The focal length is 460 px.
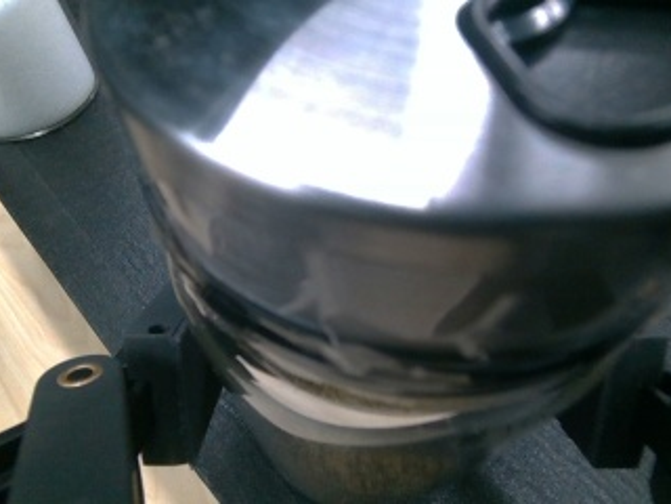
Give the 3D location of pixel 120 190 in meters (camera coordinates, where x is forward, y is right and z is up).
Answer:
(0.170, -0.081, 0.023)

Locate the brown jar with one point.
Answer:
[391, 316]

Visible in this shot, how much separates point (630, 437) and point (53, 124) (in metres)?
0.214

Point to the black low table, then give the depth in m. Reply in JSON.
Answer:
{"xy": [45, 211], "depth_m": 0.164}

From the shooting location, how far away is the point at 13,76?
164 mm

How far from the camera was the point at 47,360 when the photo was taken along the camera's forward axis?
1.123ft

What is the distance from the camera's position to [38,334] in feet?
1.160

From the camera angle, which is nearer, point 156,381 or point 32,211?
point 156,381

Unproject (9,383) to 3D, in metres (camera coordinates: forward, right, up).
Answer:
(0.333, -0.242, -0.097)

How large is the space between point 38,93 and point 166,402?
16.0 cm

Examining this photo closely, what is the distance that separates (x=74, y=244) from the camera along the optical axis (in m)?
0.156

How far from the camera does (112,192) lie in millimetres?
169

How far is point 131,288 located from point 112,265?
0.017 m

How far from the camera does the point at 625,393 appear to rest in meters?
0.070

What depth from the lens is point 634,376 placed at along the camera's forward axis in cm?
6.9

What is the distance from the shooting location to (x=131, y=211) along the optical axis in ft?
0.539

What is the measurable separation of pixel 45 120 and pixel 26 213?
0.042 m
